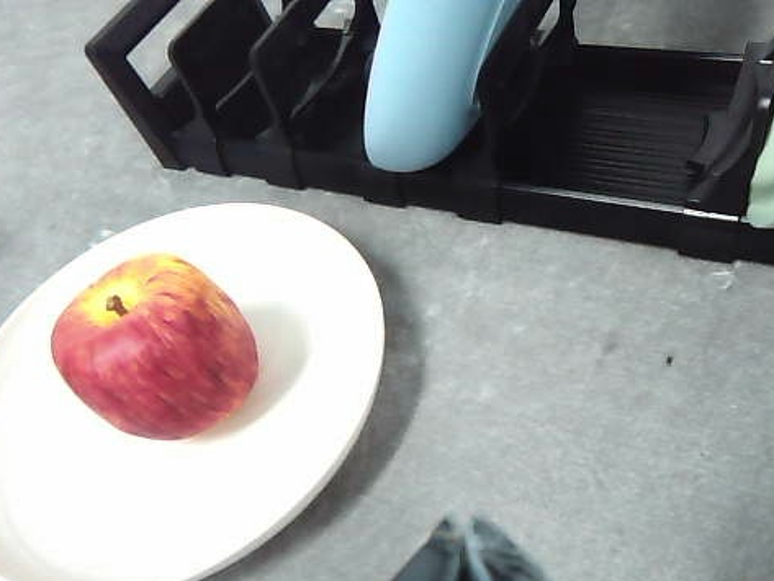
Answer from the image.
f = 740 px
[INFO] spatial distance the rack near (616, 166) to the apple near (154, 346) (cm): 22.4
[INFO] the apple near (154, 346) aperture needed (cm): 6.8
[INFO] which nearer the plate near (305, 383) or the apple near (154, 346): apple
